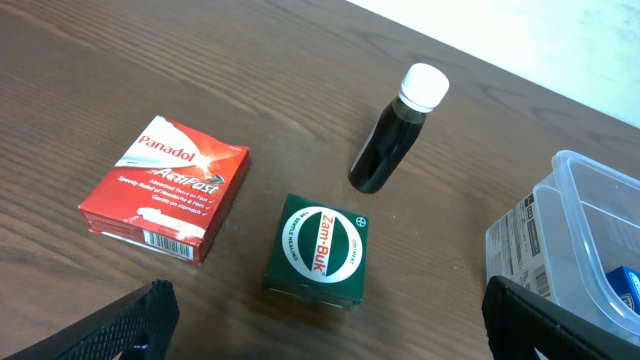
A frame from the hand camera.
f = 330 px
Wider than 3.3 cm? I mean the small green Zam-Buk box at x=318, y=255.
Yes.
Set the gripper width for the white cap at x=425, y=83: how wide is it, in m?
It's about 0.029 m across.
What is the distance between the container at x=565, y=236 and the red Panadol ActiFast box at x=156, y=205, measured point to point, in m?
0.259 m
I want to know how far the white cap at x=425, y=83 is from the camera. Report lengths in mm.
Around 218 mm.
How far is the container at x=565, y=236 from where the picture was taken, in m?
Somewhere near 0.209 m.
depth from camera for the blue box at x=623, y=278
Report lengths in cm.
27.1 cm.
